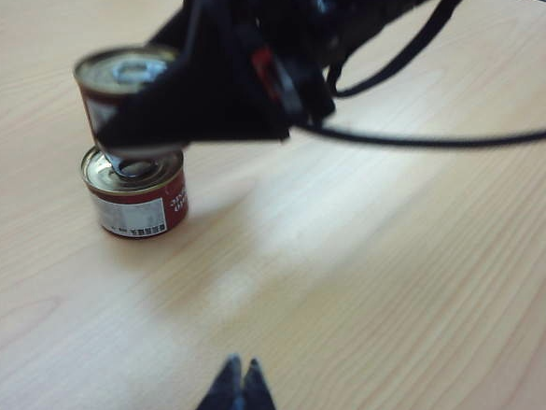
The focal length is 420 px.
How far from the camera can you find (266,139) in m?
0.192

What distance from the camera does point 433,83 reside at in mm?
412

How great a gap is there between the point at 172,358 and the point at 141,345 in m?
0.017

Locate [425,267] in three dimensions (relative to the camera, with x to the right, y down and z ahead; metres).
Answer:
(0.090, 0.037, 0.248)

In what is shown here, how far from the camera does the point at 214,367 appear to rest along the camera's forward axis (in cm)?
20.1

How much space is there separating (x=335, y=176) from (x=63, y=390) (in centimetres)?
20.7

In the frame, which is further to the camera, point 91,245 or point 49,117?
point 49,117

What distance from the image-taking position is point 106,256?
0.810ft

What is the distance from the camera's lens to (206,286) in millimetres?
234

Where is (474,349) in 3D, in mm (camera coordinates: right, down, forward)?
(101, 73, 211)

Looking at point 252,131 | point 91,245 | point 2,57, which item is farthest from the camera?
point 2,57

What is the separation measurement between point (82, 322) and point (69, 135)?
169 mm

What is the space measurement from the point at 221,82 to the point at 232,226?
4.30 inches

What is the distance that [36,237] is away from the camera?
256mm

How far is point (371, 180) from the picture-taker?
11.96 inches

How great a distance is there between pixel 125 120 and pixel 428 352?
0.184 meters

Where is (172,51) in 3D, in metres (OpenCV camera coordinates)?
(-0.056, -0.084, 0.236)

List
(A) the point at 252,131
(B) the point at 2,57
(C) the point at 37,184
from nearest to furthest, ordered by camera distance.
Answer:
1. (A) the point at 252,131
2. (C) the point at 37,184
3. (B) the point at 2,57

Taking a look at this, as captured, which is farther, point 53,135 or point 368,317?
point 53,135

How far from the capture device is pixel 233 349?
208 millimetres

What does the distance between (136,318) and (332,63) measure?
162mm

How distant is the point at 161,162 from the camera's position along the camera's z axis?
0.790 ft
